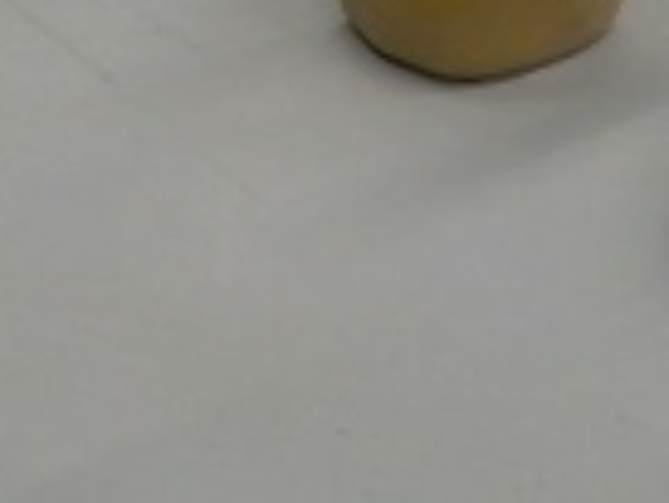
depth to point <344, 441>: 19.1 centimetres
nearer the camera, point <441, 100> or point <168, 217>: point <168, 217>
spatial distance point <466, 168> to point <344, 441>: 9.4 centimetres
point <466, 324> distance from lens: 21.7 centimetres
range point <178, 500> to point <466, 324>: 7.1 centimetres
